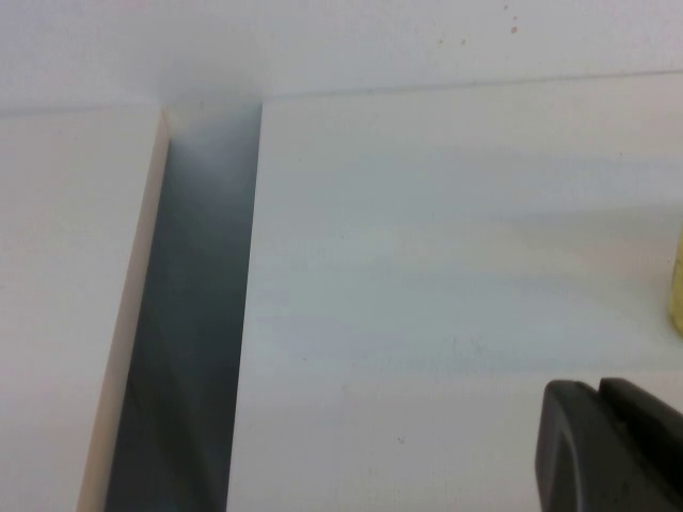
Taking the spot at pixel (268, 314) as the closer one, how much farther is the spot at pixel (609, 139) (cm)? 13.0 centimetres more distance.
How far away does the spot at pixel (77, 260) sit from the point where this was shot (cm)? Close to 42.2 centimetres.
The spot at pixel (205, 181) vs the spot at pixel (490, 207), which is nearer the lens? Looks like the spot at pixel (490, 207).
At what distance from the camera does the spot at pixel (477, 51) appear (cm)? 56.2 centimetres.
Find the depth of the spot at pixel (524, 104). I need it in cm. Its depth is about 55.7 centimetres.
